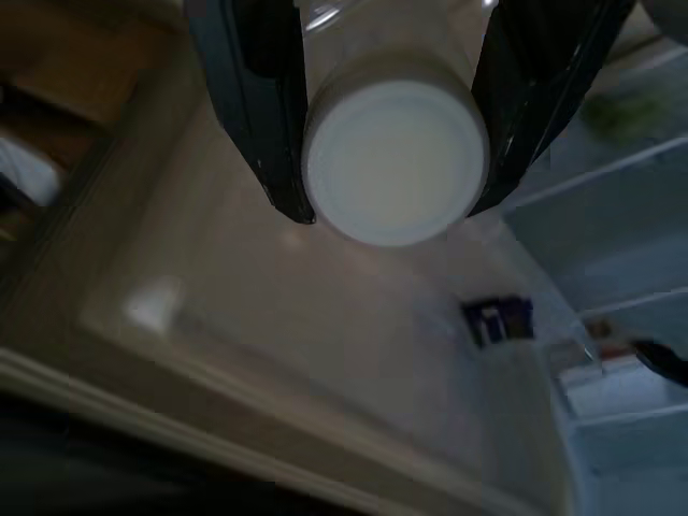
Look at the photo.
**Based on this photo, what's the distance between point (363,215) and point (276,157), in m? Format: JSON**
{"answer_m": 0.021}

**distance camera point (276,157)
[m] Format: JSON**
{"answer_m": 0.081}

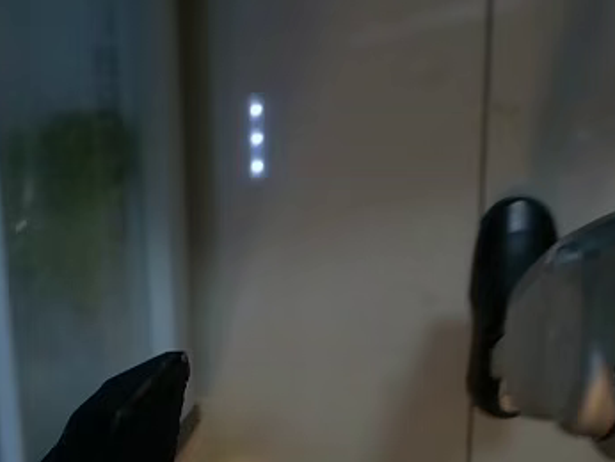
**Based on this photo, what's the distance between point (80,242) and point (48,279), in m? Format: JSON**
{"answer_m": 0.052}

**distance camera point (9,134)
[m] Format: JSON**
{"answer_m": 0.325}

